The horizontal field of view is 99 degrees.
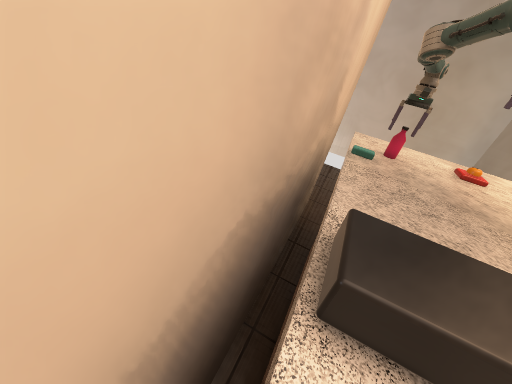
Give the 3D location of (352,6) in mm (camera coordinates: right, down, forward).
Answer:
(200, -385, 455)

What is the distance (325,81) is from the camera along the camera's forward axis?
0.519 meters

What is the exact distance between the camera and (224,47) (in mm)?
148

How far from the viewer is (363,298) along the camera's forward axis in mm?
236

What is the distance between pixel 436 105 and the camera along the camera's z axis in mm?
3057

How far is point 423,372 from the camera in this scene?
24.2cm

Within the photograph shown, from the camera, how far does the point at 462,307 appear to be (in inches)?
9.67

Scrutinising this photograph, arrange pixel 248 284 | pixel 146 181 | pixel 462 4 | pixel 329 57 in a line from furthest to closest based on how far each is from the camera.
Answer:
pixel 462 4 > pixel 248 284 > pixel 329 57 > pixel 146 181

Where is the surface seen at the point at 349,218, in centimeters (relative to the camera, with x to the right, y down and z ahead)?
(15.2, 4.3, 35.6)

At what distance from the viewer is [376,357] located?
0.850 feet

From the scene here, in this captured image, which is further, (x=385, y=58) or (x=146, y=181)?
(x=385, y=58)

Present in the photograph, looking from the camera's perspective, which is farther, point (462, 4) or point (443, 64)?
point (462, 4)

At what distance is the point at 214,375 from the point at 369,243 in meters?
0.989

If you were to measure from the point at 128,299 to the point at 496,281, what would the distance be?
443mm

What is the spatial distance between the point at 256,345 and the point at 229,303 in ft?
2.351

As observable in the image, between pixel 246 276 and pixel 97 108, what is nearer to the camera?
pixel 97 108

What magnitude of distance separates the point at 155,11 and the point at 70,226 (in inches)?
4.13

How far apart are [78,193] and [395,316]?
0.289 m

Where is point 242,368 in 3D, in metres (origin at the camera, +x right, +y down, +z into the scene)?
(-0.061, 0.802, 0.996)

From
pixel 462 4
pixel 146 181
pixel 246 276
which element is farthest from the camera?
pixel 462 4

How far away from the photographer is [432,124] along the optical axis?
315.9 centimetres

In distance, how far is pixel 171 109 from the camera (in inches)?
5.06

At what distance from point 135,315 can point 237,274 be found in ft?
1.093
